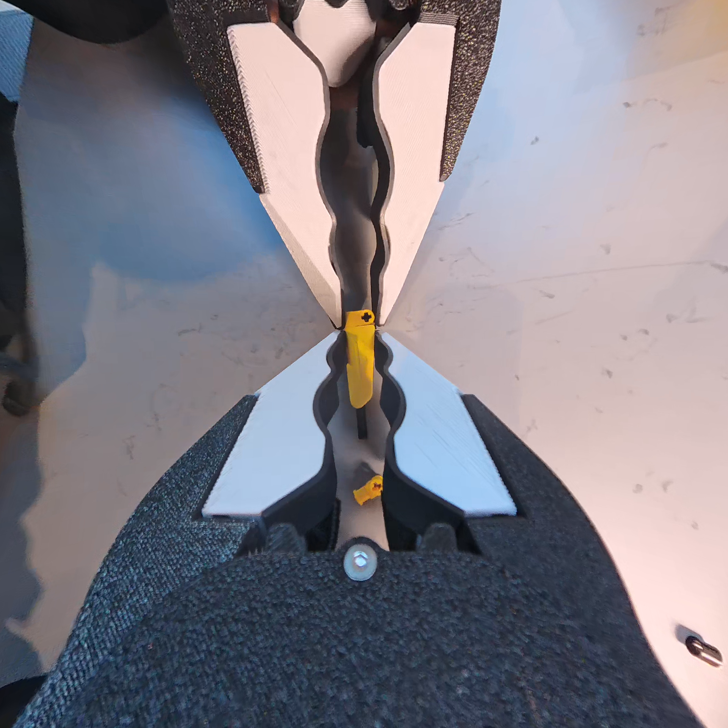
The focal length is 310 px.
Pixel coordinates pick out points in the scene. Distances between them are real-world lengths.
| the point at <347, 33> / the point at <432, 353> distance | 12.6 cm |
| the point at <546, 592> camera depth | 5.2 cm |
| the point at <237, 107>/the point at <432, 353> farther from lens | The point at <432, 353> |
